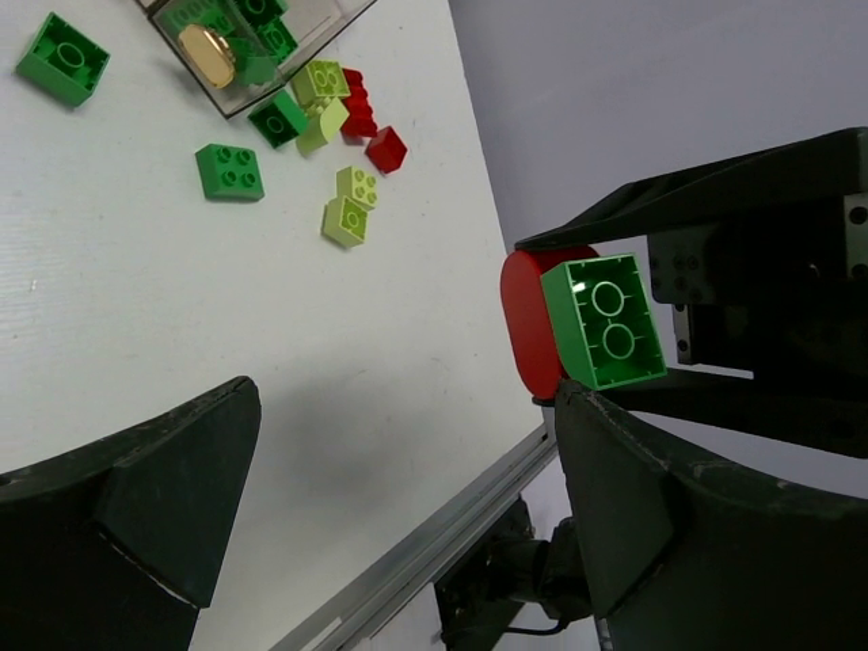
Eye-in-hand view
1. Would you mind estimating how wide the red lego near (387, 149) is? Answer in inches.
1.4 in.
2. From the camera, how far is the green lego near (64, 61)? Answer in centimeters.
28.4 cm.
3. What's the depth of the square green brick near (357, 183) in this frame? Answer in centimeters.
47.6 cm.
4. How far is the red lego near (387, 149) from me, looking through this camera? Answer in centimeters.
51.9 cm.
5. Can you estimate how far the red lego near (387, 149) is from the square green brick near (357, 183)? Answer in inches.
2.6 in.
